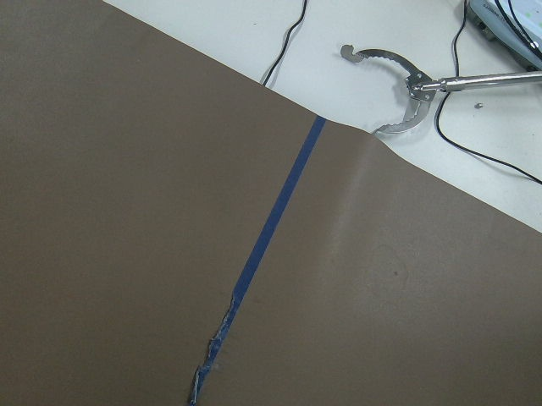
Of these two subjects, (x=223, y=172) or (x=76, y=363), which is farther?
(x=223, y=172)

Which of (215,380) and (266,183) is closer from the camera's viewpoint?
(215,380)

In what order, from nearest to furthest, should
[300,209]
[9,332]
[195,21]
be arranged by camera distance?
[9,332] → [300,209] → [195,21]

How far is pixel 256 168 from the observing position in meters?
0.361

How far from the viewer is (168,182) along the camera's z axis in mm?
337

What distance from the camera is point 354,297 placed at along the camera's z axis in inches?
13.36

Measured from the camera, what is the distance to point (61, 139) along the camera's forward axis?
0.329 metres

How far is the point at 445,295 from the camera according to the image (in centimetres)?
35.9

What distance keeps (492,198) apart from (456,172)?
0.062 metres

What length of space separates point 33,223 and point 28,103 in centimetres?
10.8

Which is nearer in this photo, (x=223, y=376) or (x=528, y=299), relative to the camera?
(x=223, y=376)

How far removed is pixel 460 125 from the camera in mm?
578

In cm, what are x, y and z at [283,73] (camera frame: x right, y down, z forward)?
(1.6, -18.1, 54.0)

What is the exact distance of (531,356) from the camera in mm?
358

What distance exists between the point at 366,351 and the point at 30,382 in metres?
0.249

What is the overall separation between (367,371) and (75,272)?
242 mm

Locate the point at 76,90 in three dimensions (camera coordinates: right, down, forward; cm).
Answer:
(-17.2, -10.1, 34.8)

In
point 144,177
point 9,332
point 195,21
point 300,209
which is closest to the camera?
point 9,332

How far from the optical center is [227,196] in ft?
1.131

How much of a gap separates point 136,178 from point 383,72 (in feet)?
1.349

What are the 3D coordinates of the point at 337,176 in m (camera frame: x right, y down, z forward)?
(0.063, -0.028, 0.376)

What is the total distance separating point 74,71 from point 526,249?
0.467 meters

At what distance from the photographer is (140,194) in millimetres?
328
